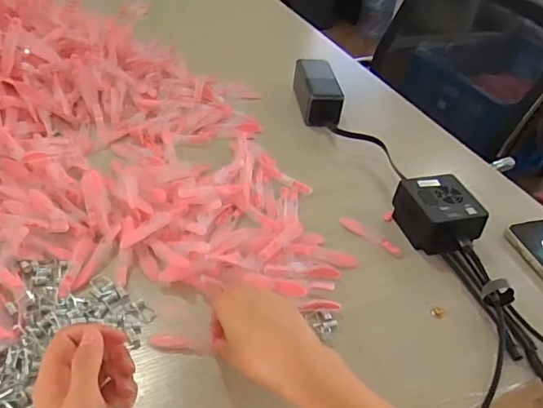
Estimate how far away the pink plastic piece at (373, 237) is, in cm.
53.8
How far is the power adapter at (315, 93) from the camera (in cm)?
74.6
